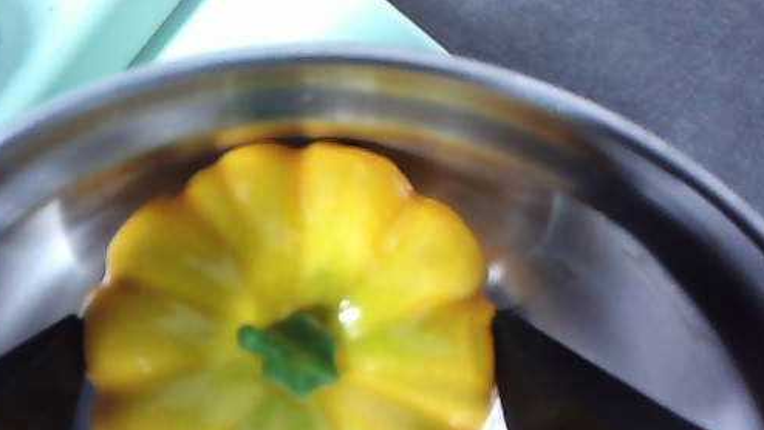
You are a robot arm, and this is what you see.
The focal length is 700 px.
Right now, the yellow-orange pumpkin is 22mm from the gripper tips.
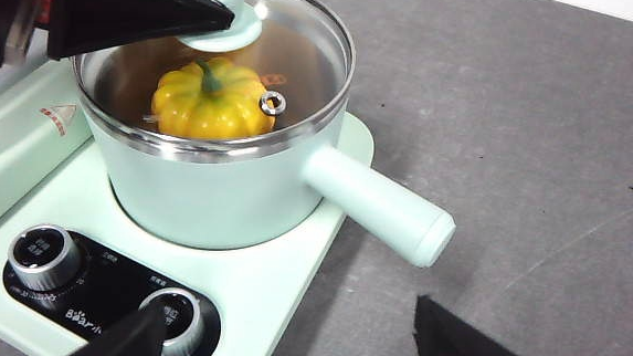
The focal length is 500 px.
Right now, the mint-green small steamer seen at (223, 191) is 148mm from the gripper tips.
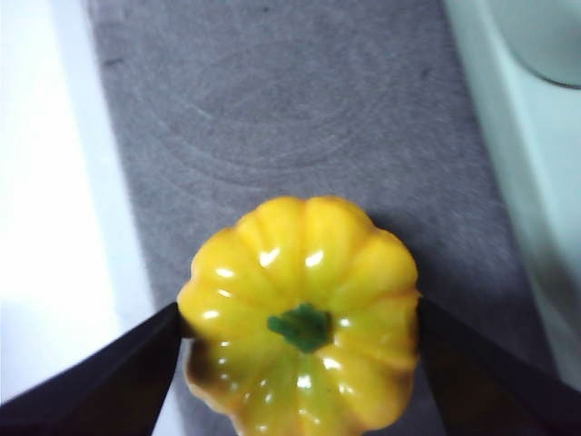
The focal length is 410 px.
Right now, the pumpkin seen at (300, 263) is 23mm from the gripper tips.
